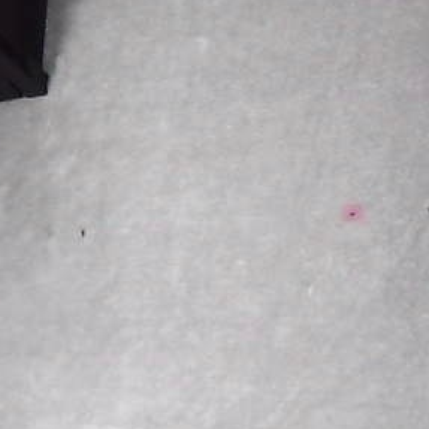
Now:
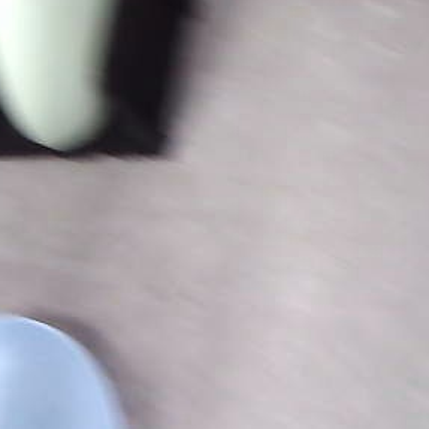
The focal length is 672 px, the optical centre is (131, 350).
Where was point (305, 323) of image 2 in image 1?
[188, 237]
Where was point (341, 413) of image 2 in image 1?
[230, 318]
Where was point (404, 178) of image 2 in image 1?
[264, 80]
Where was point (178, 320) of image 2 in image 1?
[69, 255]
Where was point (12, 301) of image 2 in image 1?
out of view
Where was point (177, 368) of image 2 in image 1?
[73, 302]
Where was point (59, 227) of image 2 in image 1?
out of view
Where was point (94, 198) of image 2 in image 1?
out of view
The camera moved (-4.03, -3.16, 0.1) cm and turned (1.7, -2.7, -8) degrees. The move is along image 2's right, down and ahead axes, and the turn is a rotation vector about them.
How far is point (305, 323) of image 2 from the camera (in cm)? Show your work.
Match in image 1: (188, 237)
Lens distortion: small
Corrected for the turn = (188, 237) rotated by (-1.7, 2.7, 8) degrees = (233, 268)
Parallax in x = 233 - 305 = -72 px
Pixels from centre = 233 - 131 = 102 px
Depth = (focal length * move right - pixels from centre * move ahead) / parallax = (672 * (-4.03) - 102 * 0.1) / (-72) = (-2708.16 - 10.2) / (-72) = -2718.36 / (-72) = 37.8 cm
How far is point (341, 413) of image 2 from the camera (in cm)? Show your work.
Match in image 1: (230, 318)
Lens distortion: small
Corrected for the turn = (230, 318) rotated by (-1.7, 2.7, 8) degrees = (265, 354)
Parallax in x = 265 - 341 = -76 px
Pixels from centre = 265 - 131 = 134 px
Depth = (focal length * move right - pixels from centre * move ahead) / parallax = (672 * (-4.03) - 134 * 0.1) / (-76) = (-2708.16 - 13.4) / (-76) = -2721.56 / (-76) = 35.8 cm
